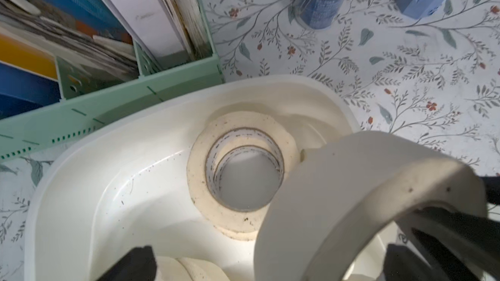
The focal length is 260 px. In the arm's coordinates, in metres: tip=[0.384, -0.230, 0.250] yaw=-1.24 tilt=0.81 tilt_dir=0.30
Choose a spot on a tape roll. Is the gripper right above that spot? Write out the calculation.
Tape roll: pixel (242, 131)
Going straight down, the gripper lands at: (264, 249)
Error right in the image ≈ -0.020 m
Error up in the image ≈ 0.093 m
Image right, in the arm's axes = (cos(yaw), sin(yaw)) = (cos(-1.24), sin(-1.24)) = (0.325, -0.946)
Image up, in the arm's axes = (-sin(yaw), cos(yaw)) = (0.946, 0.325)
Move = error right * image right + error up * image up = -0.020 * (0.325, -0.946) + 0.093 * (0.946, 0.325) = (0.081, 0.049) m
New position = tip + move = (0.384, -0.230) + (0.081, 0.049) = (0.465, -0.181) m
Distance to move = sqrt(0.081^2 + 0.049^2) = 0.095 m
Lined up (within 0.02 m)? 0.095 >= 0.02, so no
